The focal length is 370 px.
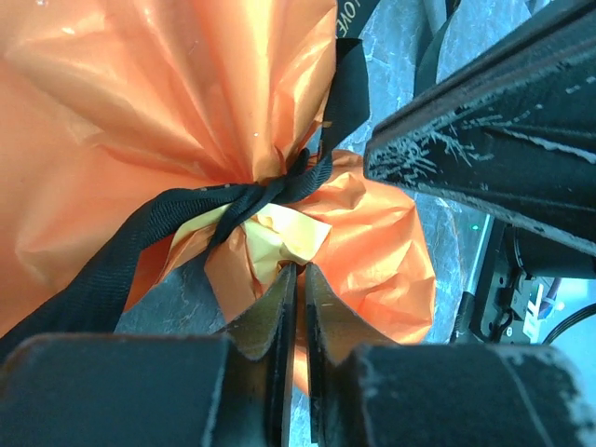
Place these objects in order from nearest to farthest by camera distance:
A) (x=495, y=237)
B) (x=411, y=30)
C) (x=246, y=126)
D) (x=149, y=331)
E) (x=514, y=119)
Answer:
(x=514, y=119) → (x=246, y=126) → (x=149, y=331) → (x=411, y=30) → (x=495, y=237)

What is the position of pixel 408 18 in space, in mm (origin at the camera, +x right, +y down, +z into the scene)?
(75, -148, 258)

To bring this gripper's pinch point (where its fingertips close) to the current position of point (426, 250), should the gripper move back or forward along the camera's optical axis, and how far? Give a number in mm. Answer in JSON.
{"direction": "forward", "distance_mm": 21}

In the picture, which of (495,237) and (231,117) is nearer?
(231,117)

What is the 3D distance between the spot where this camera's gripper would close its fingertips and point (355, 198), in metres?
0.037

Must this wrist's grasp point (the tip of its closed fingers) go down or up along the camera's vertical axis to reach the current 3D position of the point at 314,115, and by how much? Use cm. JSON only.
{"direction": "up", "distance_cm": 5.8}

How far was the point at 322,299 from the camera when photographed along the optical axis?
0.337 ft

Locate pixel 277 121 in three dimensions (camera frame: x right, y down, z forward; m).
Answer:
(-0.009, -0.035, 0.124)

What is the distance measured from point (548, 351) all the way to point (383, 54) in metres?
0.241

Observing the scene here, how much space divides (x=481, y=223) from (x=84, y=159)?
0.952 ft

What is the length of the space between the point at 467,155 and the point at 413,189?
17 mm

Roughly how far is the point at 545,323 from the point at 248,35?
1.278ft

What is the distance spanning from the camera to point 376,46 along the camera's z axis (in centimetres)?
23.5

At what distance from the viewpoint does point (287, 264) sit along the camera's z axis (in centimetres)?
13.2

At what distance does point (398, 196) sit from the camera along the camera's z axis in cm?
16.2

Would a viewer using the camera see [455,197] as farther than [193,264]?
No

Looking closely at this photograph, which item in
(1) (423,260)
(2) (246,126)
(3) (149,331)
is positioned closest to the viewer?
(2) (246,126)

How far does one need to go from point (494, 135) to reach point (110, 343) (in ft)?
0.287

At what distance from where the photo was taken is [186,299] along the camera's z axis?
6.03 inches

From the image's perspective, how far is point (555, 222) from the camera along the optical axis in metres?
0.091

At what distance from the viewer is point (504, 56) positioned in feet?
0.300

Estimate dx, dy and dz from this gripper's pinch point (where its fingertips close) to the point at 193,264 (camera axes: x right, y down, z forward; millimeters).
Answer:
(-45, -2, 6)

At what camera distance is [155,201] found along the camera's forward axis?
0.318ft

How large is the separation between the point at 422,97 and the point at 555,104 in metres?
0.038

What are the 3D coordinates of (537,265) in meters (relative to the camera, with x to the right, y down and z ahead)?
(0.193, 0.034, 0.297)

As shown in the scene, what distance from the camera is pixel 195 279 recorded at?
6.13 inches
